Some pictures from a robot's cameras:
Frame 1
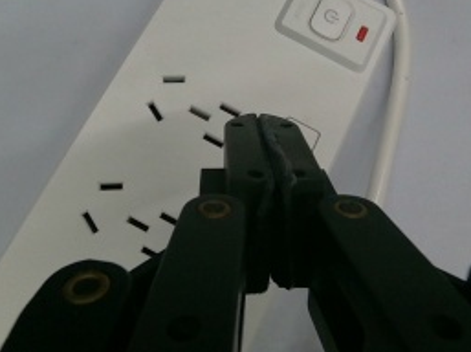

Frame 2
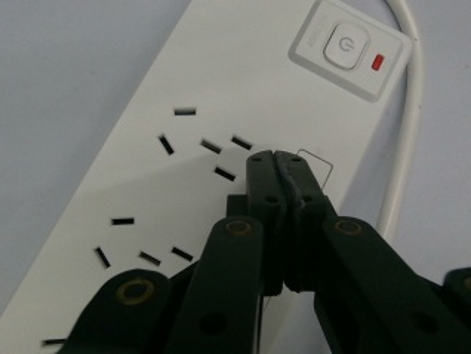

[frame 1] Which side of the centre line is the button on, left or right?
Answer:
Right
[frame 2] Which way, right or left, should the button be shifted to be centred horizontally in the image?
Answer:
Left
